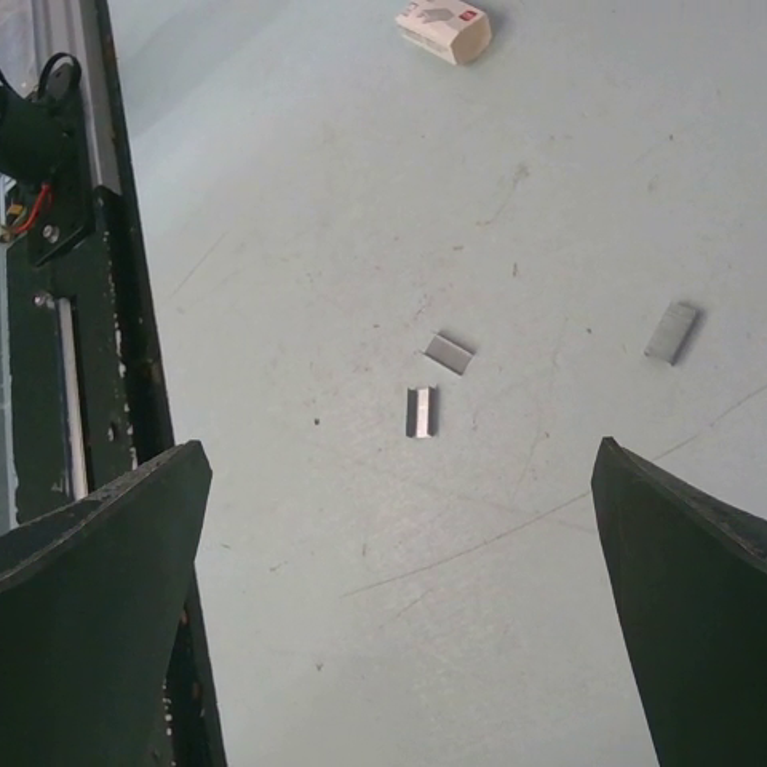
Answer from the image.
> How much approach distance remains between the fingertips and the small labelled box at 453,35? Answer in a sentence.
Measured along the approach axis, the fingertips are short of the small labelled box at 453,35 by 31.6 cm.
> For alignment with the small labelled box at 453,35, what lateral step should the arm take? Answer in a sentence.
For the fingers to line up with the small labelled box at 453,35, the hand should shift 2.9 cm right.
